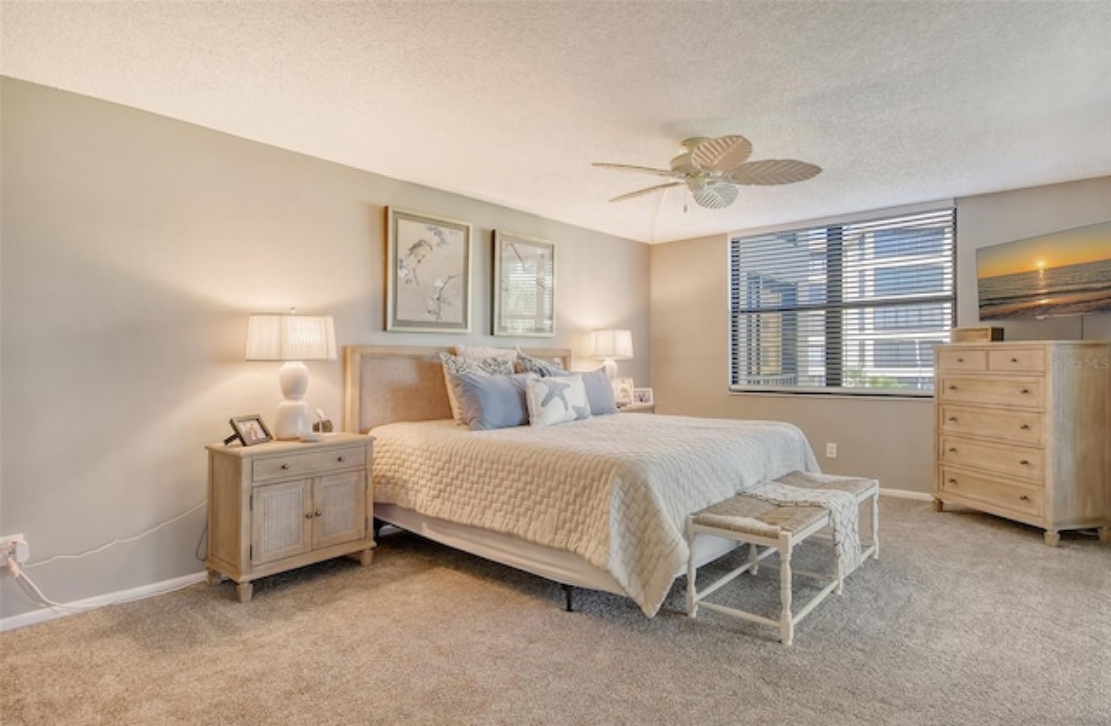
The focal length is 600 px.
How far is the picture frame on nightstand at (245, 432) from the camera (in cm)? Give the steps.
Edge pixels: (223, 444), (272, 435)
Real size ≈ 24.3 cm
Size in the image = √((272 − 223)² + (444 − 435)²) = 50 px
Distance from the camera = focal length × real size ÷ size in the image = 600 × 24.3 ÷ 50 = 291.6 cm
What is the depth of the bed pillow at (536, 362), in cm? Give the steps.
Edge pixels: (516, 359), (562, 366)
Real size ≈ 32.5 cm
Size in the image = √((562 − 516)² + (366 − 359)²) = 47 px
Distance from the camera = focal length × real size ÷ size in the image = 600 × 32.5 ÷ 47 = 414.9 cm
